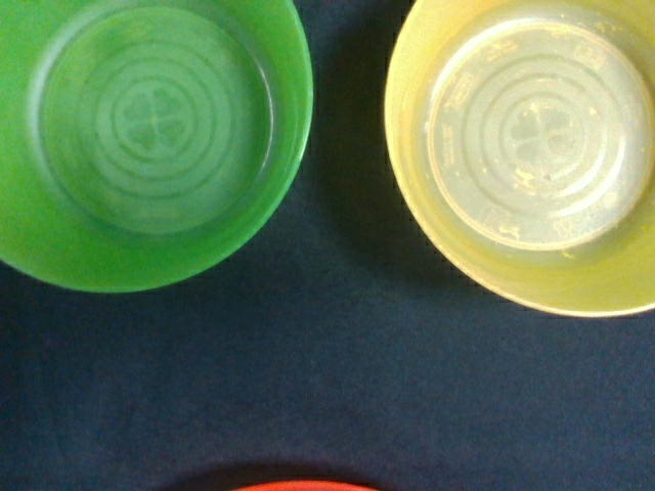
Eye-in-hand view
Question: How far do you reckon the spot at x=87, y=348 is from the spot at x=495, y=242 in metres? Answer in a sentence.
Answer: The direct distance between the spot at x=87, y=348 and the spot at x=495, y=242 works out to 0.155 m.

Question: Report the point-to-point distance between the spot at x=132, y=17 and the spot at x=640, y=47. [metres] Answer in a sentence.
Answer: distance from the spot at x=132, y=17 to the spot at x=640, y=47 is roughly 0.183 m

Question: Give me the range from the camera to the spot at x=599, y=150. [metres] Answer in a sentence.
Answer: The camera sees the spot at x=599, y=150 at a depth of 0.227 m.

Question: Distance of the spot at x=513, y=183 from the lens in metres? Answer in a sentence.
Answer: From where the picture was taken, the spot at x=513, y=183 is about 0.227 m away.

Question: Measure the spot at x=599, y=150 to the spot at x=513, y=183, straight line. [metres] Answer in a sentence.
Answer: Measured in 3D, the distance from the spot at x=599, y=150 to the spot at x=513, y=183 is 0.033 m.

